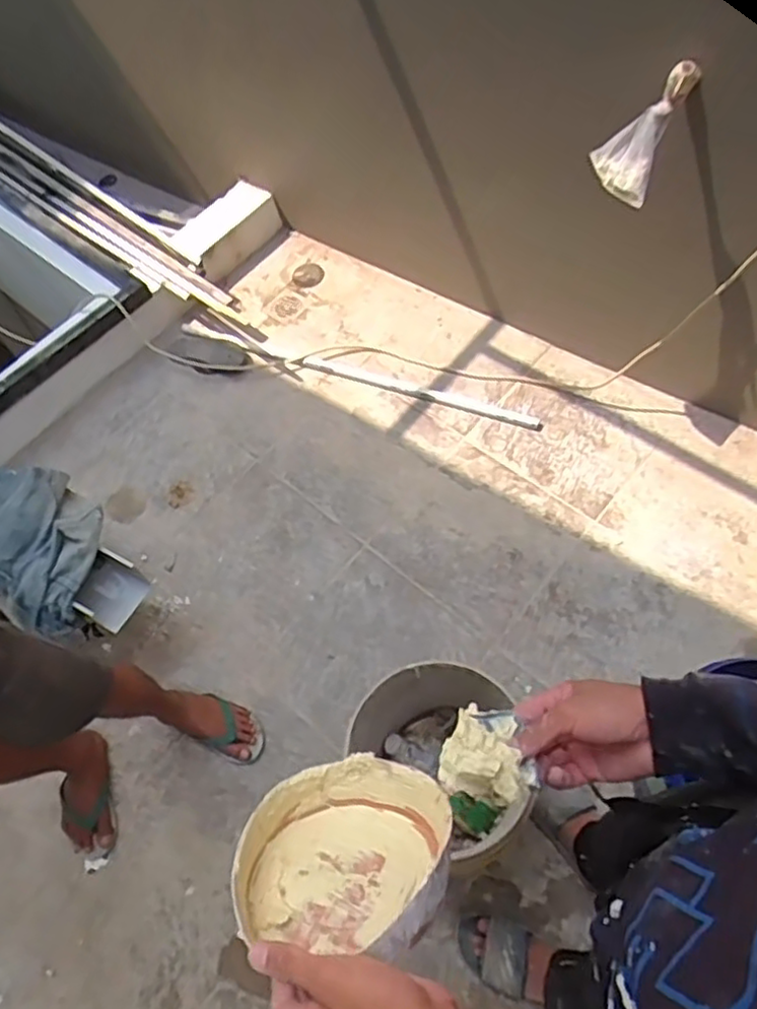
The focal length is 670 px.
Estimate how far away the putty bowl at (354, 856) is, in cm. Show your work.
Edge pixels: (232, 861), (449, 861)
Real size ≈ 18.0 cm
Size in pixels = 449 - 232 = 217 px
Distance from the camera = focal length · real size / size in pixels = 670 · 18.0 / 217 = 55.6 cm
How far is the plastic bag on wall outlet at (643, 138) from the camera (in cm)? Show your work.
Edge pixels: (681, 60), (617, 200)
Real size ≈ 28.0 cm
Size in pixels = √((681 - 617)² + (200 - 60)²) = 154 px
Distance from the camera = focal length · real size / size in pixels = 670 · 28.0 / 154 = 121.8 cm
